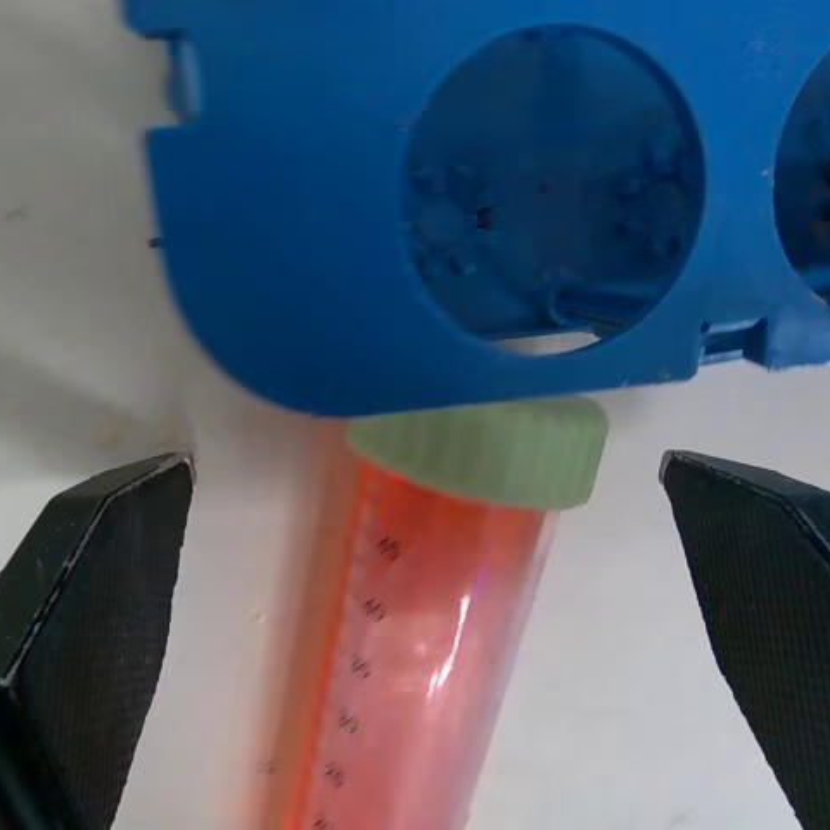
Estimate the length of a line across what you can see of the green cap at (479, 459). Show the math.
True span ≈ 3.3 cm
Edges: (379, 466), (600, 451)
Span in the image = sqrt((600 - 379)^2 + (466 - 451)^2) = 222 px
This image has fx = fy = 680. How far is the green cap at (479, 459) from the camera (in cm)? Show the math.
Depth = focal length * true span / span in the image = 680 * 3.3 / 222 = 10.1 cm
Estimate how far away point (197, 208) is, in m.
0.068
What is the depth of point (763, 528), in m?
0.078
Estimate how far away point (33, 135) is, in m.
0.091
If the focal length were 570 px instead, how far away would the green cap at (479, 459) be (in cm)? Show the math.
Depth = focal length * true span / span in the image = 570 * 3.3 / 222 = 8.5 cm
